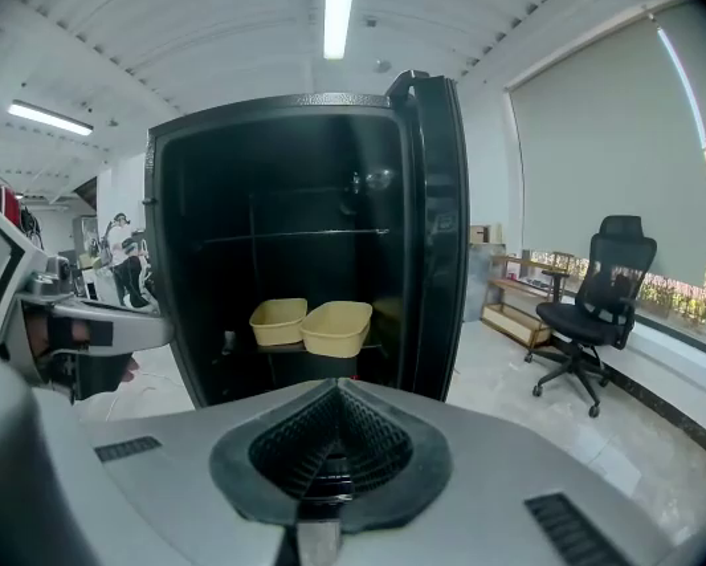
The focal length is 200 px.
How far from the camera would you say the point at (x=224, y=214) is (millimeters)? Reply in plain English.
The camera is separated from the point at (x=224, y=214) by 335 millimeters.
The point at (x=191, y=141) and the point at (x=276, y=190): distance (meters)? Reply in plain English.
The point at (x=191, y=141) and the point at (x=276, y=190) sit about 0.232 meters from each other.
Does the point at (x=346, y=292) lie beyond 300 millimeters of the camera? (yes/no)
yes
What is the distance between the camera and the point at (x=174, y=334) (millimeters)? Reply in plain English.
The point at (x=174, y=334) appears at a camera distance of 210 millimeters.
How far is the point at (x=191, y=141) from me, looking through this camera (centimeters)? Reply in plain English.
Measured from the camera, the point at (x=191, y=141) is 16.9 centimeters away.
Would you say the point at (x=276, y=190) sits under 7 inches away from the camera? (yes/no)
no
